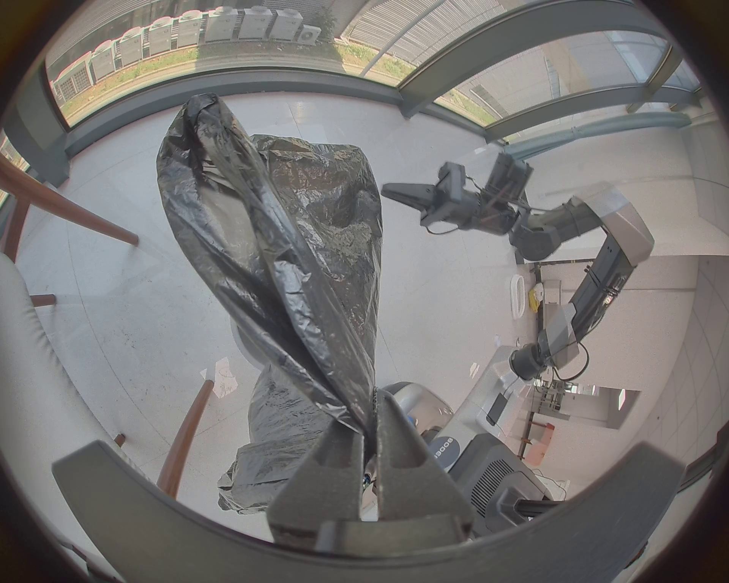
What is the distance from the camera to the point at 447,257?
1004mm

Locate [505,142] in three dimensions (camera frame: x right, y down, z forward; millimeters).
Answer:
(1804, -1902, 1799)

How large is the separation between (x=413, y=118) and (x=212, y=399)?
1.532m

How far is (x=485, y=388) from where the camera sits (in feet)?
1.357

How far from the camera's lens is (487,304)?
132.2 centimetres

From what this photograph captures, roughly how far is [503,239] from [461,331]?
112.5 centimetres

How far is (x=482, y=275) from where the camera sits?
1.265 meters

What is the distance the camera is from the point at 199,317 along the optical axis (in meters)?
0.413

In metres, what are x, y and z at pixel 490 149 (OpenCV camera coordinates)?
(1.348, -1.515, 1.603)

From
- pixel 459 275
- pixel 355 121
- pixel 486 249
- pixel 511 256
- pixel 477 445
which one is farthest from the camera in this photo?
pixel 511 256

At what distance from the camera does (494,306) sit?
1.416 metres

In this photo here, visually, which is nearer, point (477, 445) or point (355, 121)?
point (477, 445)

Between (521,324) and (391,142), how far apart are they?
7.869ft

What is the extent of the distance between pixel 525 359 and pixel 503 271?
1.459m

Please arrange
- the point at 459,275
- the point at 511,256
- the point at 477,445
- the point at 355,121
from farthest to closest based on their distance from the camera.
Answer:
the point at 511,256, the point at 459,275, the point at 355,121, the point at 477,445

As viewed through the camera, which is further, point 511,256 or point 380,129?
point 511,256

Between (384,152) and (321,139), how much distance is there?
298mm

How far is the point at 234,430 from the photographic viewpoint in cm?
44.3

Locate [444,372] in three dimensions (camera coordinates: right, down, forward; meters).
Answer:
(0.440, 0.447, 1.001)

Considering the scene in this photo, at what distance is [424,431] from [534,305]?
289.4 centimetres

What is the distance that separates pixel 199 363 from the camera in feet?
1.337

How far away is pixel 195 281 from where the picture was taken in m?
0.407

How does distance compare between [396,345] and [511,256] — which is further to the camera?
[511,256]
